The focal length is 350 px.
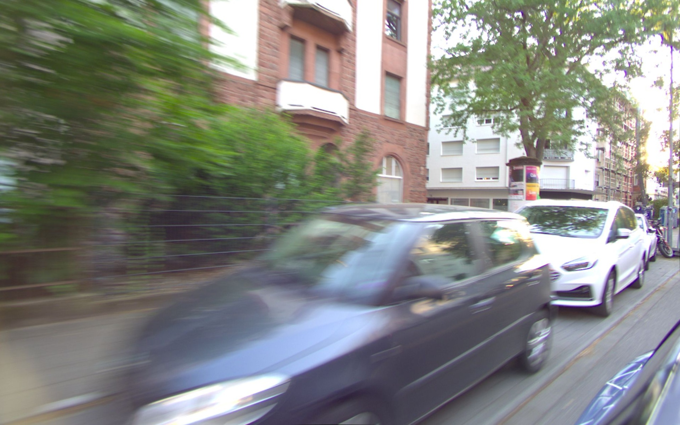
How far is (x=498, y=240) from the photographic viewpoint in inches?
125

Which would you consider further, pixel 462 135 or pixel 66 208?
pixel 462 135

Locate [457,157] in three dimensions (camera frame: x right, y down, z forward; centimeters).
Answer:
(1270, -512, 3669)

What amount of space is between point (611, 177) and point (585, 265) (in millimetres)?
46208

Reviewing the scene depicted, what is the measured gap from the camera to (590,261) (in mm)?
4841

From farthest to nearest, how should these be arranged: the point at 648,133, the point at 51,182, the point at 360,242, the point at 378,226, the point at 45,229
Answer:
the point at 648,133 → the point at 45,229 → the point at 51,182 → the point at 360,242 → the point at 378,226

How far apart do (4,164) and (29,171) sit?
2.64 ft

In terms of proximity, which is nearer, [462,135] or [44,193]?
[44,193]

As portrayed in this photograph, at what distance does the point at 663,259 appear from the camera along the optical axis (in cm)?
1085

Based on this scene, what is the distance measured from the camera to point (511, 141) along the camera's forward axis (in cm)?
3408

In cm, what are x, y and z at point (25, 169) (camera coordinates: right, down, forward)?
(-395, -47, 448)

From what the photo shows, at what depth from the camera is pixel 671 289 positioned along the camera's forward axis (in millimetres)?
6765

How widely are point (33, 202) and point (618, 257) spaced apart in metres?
7.49

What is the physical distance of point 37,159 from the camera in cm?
459

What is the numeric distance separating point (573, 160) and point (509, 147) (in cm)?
584

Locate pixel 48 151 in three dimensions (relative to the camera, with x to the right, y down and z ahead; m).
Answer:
(-3.65, -0.70, 4.48)

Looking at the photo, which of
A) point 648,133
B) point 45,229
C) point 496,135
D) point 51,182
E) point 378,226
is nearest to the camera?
point 378,226

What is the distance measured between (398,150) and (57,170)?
14373mm

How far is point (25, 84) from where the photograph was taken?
4.07m

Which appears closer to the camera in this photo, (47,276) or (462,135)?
(47,276)

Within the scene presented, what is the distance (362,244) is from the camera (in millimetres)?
3658

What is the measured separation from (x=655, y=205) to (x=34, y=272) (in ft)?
162

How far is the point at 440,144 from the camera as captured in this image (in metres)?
37.5
